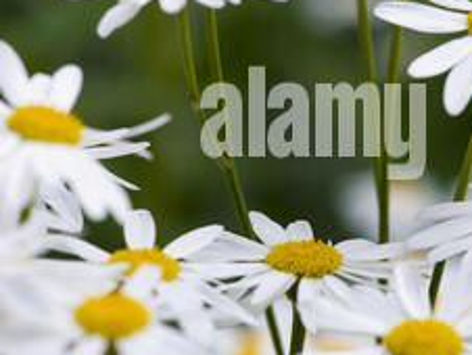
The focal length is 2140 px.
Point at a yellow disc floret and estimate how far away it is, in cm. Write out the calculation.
Location: (425, 343)
Edges: (383, 341), (462, 345)
Apparent span = √((462 − 383)² + (345 − 341)²) = 79 px
Physical span ≈ 1.2 cm
Distance = focal length × physical span / apparent span = 2140 × 1.2 / 79 = 32.5 cm
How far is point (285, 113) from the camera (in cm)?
39.2
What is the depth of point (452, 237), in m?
0.339
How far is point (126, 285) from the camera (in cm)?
31.6
